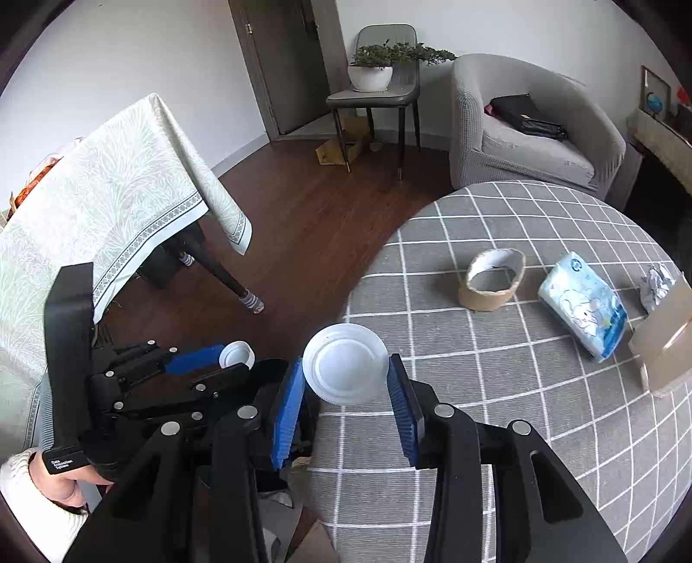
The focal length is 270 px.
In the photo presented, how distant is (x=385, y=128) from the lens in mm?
1465

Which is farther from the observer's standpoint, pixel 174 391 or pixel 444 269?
pixel 174 391

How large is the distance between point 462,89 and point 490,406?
0.901m

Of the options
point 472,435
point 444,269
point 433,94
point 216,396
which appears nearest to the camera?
point 472,435

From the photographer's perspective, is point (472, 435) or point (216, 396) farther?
point (216, 396)

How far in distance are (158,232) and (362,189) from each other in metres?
0.987

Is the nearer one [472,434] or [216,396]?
[472,434]

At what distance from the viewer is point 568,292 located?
13.9cm

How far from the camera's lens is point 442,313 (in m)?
0.165

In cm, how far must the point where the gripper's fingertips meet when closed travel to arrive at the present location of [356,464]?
5.5

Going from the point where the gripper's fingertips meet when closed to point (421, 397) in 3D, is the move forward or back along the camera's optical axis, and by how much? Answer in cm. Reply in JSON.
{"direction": "back", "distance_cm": 4.3}

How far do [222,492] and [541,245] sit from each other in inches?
10.34

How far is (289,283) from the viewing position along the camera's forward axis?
919mm

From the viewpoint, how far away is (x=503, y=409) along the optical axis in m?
0.120

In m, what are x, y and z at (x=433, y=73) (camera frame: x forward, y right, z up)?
(1.002, 0.473, 1.165)

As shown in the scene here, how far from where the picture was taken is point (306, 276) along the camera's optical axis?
921 mm

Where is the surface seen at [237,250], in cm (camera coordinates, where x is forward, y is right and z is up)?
(59.1, -25.5, 9.9)

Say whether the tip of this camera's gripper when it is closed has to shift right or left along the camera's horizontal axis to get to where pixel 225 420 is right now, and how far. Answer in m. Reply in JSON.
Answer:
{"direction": "left", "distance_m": 0.039}

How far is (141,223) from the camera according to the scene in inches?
15.16

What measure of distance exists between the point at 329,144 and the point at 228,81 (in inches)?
40.87

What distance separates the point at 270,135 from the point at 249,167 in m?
0.557

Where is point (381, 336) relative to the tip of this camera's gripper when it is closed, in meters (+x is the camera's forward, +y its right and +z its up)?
(0.033, 0.021, 0.009)

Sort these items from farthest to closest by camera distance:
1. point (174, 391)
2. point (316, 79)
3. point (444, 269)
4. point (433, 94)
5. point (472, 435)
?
point (316, 79)
point (433, 94)
point (174, 391)
point (444, 269)
point (472, 435)

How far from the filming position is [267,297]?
894 mm

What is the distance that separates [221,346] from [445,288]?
0.184 metres

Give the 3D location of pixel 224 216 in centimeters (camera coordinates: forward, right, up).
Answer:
(51.9, -26.2, 16.3)

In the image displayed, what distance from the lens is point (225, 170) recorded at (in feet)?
5.782
